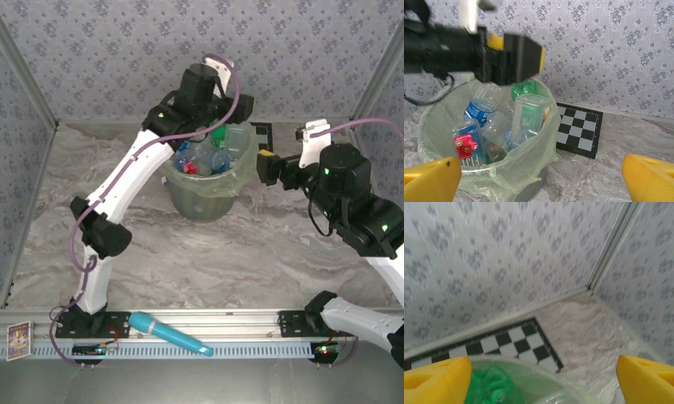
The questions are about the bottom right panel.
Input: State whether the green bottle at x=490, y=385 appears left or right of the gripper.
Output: Left.
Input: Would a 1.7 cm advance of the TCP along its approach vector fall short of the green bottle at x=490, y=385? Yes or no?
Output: Yes.
